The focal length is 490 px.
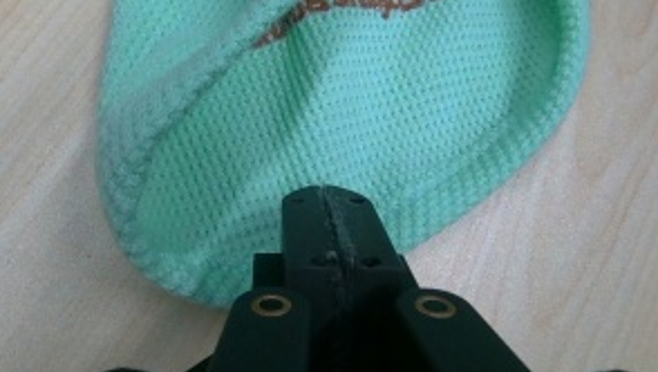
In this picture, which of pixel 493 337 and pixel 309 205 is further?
pixel 309 205

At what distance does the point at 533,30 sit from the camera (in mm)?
147

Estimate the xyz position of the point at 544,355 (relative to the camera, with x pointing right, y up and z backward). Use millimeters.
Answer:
(52, -41, -123)

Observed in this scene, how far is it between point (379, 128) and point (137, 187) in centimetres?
6.1

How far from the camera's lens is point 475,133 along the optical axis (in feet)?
0.439

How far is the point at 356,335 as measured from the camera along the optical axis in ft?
0.248

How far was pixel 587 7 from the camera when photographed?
152 mm

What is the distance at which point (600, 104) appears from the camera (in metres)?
0.147

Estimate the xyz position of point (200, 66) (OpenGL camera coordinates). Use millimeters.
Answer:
(-27, 25, -100)

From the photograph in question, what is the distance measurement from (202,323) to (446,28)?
10.2 centimetres

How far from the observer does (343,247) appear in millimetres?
79

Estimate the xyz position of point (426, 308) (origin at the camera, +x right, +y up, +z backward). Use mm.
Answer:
(14, -17, -70)

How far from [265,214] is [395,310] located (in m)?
0.037

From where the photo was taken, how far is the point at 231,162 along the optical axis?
98mm

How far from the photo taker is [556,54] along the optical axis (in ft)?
0.471

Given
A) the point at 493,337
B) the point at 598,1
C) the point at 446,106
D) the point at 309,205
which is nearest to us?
the point at 493,337

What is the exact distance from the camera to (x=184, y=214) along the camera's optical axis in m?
0.096

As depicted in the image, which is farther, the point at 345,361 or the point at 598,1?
the point at 598,1

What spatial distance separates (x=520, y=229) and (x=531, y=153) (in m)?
0.020

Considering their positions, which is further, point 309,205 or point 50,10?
point 50,10

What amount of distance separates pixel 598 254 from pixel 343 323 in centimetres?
9.0

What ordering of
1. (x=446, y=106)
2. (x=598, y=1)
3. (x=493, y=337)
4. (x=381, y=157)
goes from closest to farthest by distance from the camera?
(x=493, y=337), (x=381, y=157), (x=446, y=106), (x=598, y=1)

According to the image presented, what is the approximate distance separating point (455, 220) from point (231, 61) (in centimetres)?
6.7
